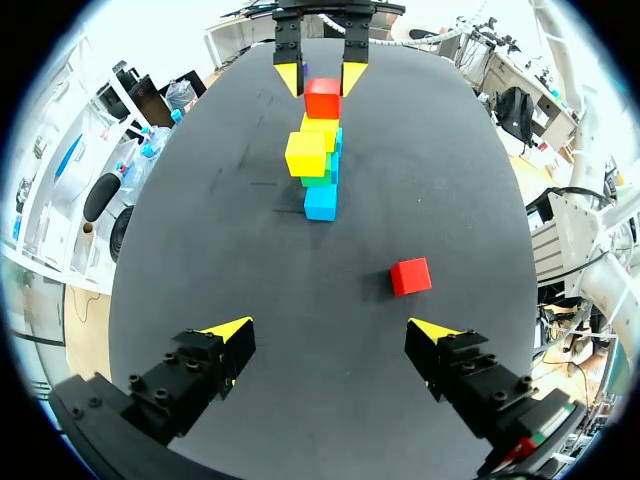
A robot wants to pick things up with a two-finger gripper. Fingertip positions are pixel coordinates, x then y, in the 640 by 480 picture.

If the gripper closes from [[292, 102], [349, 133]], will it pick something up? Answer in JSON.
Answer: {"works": true}

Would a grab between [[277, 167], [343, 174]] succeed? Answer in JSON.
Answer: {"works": true}

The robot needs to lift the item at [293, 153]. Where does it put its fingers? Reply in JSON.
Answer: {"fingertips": [[283, 114], [362, 122]]}

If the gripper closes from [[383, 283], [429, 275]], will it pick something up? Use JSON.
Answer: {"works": true}

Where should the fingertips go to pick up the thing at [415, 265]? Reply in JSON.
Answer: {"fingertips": [[376, 293], [436, 272]]}

